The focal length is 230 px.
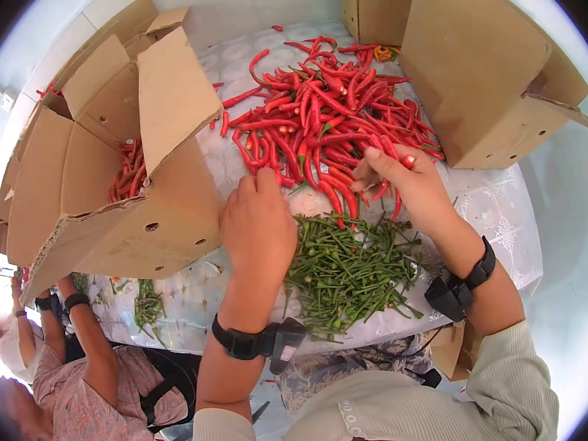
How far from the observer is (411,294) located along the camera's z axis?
10.08 inches

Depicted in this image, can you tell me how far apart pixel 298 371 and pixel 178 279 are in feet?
1.006

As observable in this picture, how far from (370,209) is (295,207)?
0.102m

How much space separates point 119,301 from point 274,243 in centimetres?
34.4

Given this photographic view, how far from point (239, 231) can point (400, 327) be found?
239 millimetres

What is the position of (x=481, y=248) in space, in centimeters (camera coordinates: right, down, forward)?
(20.9, 2.9, 18.5)

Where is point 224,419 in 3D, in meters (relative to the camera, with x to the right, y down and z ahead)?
(-0.089, 0.252, 0.192)

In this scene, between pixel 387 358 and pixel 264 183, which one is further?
pixel 387 358

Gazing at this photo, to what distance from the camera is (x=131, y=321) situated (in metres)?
0.301

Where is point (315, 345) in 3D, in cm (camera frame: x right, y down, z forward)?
(2.8, 16.2, 26.0)

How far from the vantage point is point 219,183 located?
0.332m

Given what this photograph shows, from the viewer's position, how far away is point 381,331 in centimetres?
25.2

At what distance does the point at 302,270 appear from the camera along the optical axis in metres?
0.273

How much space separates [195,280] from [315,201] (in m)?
0.209

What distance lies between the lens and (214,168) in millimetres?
341

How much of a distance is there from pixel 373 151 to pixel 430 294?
0.569 ft

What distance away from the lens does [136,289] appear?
1.012ft

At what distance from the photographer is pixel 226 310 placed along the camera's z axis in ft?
0.740

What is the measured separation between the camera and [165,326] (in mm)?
292
